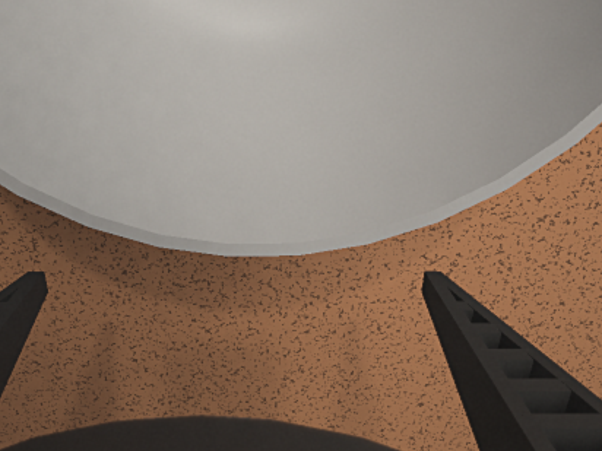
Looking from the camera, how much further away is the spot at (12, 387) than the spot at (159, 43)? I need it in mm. 69
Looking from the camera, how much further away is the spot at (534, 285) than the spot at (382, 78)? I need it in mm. 64
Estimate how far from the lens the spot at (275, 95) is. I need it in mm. 141
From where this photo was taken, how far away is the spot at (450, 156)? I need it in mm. 123
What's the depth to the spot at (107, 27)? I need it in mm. 133
